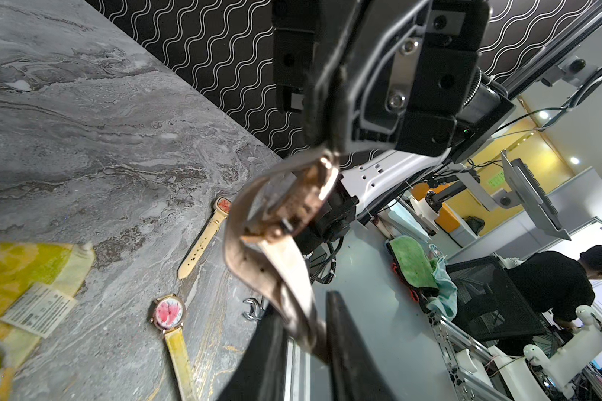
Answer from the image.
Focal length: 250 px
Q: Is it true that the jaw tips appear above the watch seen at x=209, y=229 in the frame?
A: no
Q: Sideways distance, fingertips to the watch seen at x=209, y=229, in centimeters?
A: 14.8 left
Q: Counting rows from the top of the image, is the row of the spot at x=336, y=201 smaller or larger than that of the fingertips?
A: smaller
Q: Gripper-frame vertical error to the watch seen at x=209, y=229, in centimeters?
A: 15.7 down
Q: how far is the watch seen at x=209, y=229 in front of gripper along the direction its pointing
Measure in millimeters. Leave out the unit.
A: 227
